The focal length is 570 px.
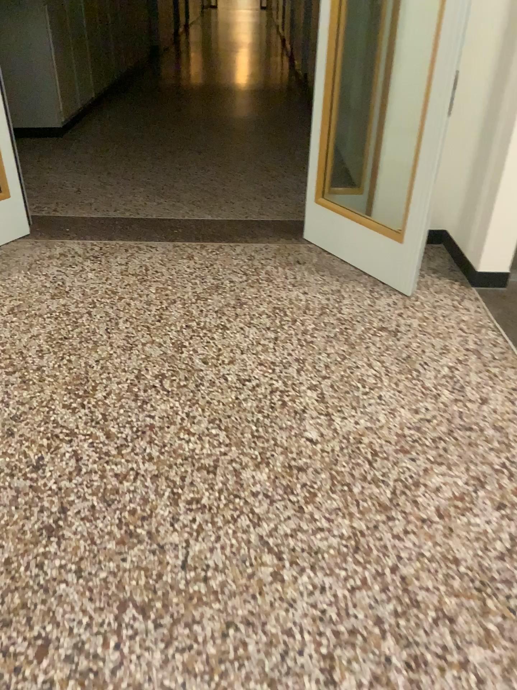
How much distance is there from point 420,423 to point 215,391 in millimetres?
805

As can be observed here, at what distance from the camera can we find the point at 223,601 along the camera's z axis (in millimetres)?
1544

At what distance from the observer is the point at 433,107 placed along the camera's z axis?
2480 millimetres

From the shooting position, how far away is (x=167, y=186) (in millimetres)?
4438

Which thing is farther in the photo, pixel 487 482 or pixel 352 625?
pixel 487 482

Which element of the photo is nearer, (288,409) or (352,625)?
(352,625)

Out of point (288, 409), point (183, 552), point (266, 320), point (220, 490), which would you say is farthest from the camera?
point (266, 320)

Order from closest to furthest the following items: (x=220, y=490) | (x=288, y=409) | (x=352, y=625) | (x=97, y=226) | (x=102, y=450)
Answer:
(x=352, y=625), (x=220, y=490), (x=102, y=450), (x=288, y=409), (x=97, y=226)

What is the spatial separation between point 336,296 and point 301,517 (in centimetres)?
146

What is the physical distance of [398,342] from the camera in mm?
2627

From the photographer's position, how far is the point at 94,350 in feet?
8.27

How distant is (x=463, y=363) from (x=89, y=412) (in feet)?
5.18

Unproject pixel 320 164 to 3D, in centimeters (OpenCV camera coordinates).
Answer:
(37, -100, 332)

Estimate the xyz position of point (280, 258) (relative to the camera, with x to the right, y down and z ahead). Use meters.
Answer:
(0.13, -0.46, 3.38)

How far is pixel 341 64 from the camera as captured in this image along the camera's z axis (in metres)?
3.35

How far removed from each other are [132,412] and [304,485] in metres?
0.72

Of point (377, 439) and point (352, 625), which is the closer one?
point (352, 625)

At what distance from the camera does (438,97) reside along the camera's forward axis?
245 centimetres

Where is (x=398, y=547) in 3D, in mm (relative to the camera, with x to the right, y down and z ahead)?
(418, 620, 1692)

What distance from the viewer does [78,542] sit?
1688 mm

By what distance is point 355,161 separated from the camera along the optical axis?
3.62 m

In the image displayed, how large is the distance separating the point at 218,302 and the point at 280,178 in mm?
2063

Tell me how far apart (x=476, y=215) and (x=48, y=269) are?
2.35 metres
